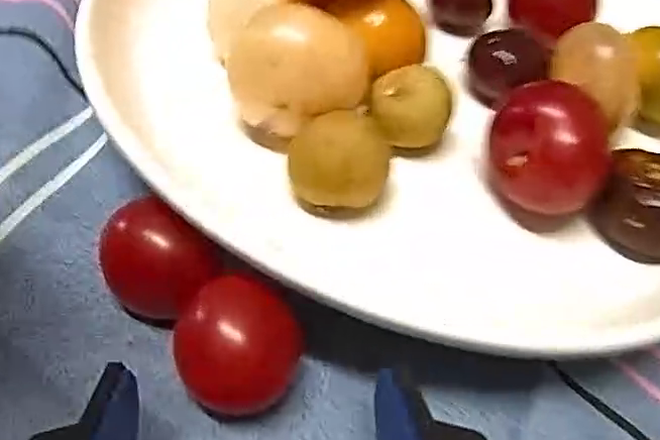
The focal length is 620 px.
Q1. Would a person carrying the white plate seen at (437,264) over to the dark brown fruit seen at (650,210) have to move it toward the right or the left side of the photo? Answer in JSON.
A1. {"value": "right"}

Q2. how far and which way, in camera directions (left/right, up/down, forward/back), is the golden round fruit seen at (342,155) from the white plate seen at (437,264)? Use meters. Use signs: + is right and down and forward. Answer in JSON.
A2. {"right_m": -0.027, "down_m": -0.029, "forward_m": -0.005}

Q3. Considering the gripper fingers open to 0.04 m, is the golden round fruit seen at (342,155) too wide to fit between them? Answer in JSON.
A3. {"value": false}

